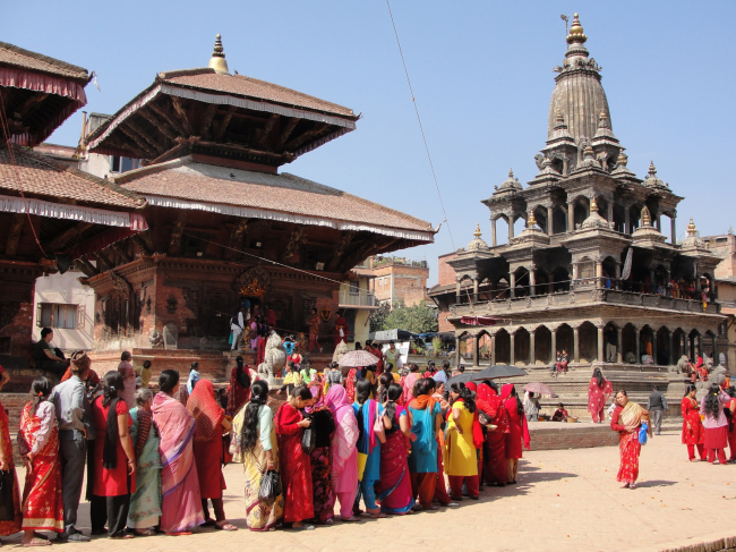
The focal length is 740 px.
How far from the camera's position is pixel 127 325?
2056cm

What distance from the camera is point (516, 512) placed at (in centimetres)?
895

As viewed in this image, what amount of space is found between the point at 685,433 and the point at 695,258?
3075 centimetres

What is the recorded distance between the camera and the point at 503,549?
707 cm

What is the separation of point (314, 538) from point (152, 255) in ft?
43.1

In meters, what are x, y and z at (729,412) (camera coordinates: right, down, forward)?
(6.99, 2.63, 14.37)

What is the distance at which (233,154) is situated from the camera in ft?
73.3

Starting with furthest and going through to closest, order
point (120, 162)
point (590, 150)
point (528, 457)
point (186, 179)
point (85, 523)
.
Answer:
point (590, 150), point (120, 162), point (186, 179), point (528, 457), point (85, 523)

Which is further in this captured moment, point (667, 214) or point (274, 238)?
point (667, 214)

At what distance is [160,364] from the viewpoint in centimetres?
1836

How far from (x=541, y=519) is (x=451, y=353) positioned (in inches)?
1602

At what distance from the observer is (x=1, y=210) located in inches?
494

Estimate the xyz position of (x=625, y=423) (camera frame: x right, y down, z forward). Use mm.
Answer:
(3765, 2151, 10867)

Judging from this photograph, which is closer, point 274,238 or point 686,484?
point 686,484

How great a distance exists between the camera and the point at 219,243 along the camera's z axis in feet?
65.1

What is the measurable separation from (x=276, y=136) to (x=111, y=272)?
6451mm

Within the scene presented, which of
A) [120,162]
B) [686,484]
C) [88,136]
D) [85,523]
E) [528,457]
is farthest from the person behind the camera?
[120,162]

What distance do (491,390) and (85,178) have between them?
349 inches

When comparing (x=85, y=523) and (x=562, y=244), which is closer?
(x=85, y=523)

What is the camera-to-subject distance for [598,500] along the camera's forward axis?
9.96m

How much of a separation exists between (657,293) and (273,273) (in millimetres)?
27803

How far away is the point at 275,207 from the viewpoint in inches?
728

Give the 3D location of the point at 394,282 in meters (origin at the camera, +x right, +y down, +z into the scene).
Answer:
(2.27, 0.58, 63.44)
